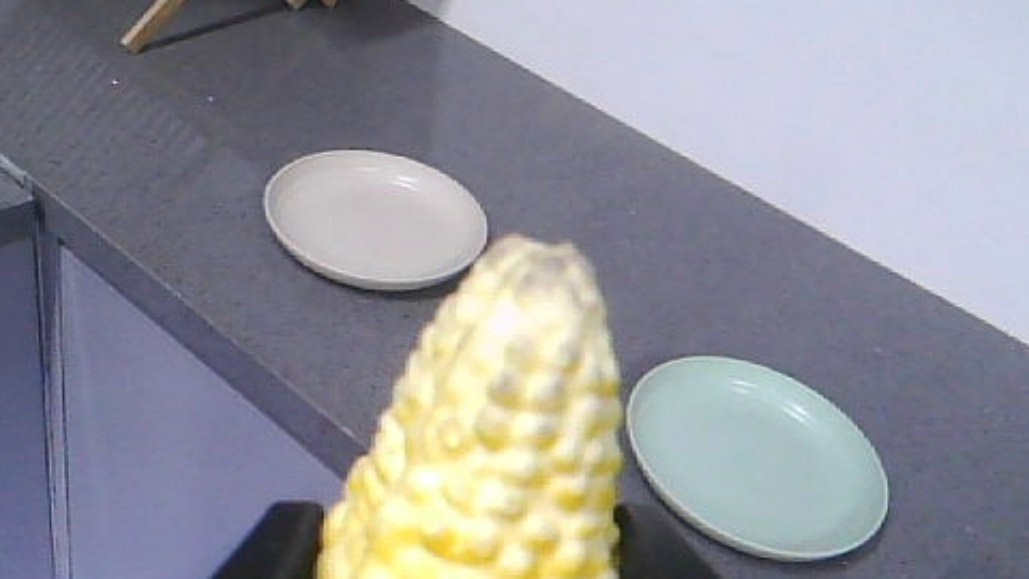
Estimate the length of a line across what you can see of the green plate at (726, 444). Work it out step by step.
Actual size ≈ 19.6 cm
Endpoints: (630, 397), (881, 522)
Apparent size = √((881 - 630)² + (522 - 397)²) = 280 px
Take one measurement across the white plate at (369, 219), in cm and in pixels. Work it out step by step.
Actual size ≈ 19.1 cm
Endpoints: (269, 219), (485, 219)
Apparent size = 485 - 269 = 216 px
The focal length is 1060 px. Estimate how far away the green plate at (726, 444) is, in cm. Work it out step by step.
Depth = focal length · actual size / apparent size = 1060 · 19.6 / 280 = 74.2 cm
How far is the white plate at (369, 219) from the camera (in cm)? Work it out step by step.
Depth = focal length · actual size / apparent size = 1060 · 19.1 / 216 = 93.7 cm
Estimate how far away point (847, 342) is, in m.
0.97
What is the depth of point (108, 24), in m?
1.14
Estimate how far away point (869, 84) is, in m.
1.03
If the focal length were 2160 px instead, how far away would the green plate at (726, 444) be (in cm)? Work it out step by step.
Depth = focal length · actual size / apparent size = 2160 · 19.6 / 280 = 151.2 cm
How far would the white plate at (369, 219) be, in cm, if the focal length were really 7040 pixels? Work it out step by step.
Depth = focal length · actual size / apparent size = 7040 · 19.1 / 216 = 622.5 cm
